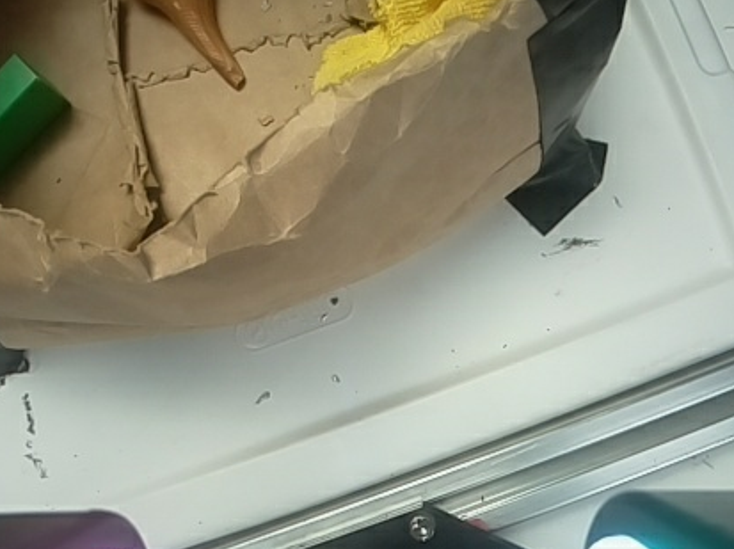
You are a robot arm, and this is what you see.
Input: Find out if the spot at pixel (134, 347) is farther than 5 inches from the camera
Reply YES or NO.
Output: YES.
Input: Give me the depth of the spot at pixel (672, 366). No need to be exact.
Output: 23 centimetres.
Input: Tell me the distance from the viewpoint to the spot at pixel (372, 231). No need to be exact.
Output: 15 centimetres.
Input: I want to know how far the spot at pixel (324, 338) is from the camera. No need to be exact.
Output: 24 centimetres.
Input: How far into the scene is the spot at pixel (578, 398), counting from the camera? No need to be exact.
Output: 23 centimetres.
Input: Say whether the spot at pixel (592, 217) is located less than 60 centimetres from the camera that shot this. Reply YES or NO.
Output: YES.
